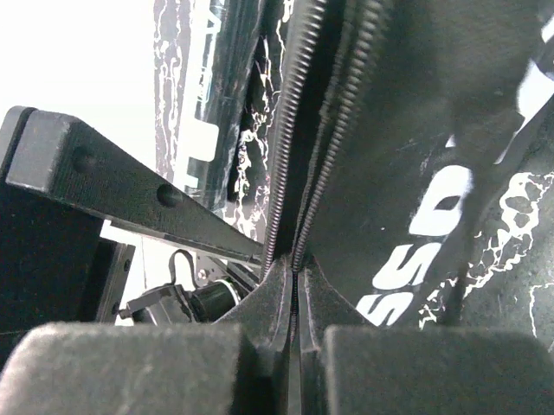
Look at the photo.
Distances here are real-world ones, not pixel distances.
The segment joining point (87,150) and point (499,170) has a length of 0.232 metres.
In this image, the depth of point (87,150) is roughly 0.109 metres.
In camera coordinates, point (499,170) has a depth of 0.231 metres.
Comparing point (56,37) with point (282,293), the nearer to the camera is point (282,293).
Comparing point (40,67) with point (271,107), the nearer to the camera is point (271,107).
